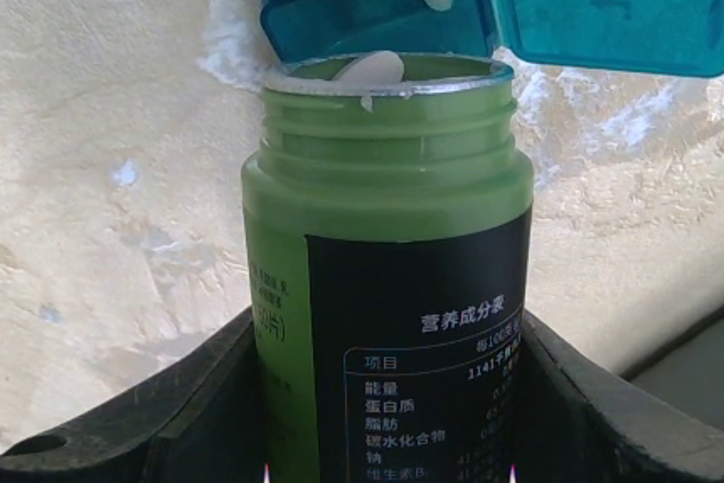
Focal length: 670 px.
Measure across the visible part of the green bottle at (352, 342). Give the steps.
Actual size ≈ 4.5 cm
Opposite edges: (256, 342), (521, 342)
Apparent size = 521 - 256 = 265 px
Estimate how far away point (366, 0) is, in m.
0.112
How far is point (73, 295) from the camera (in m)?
0.200
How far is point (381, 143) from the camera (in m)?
0.092
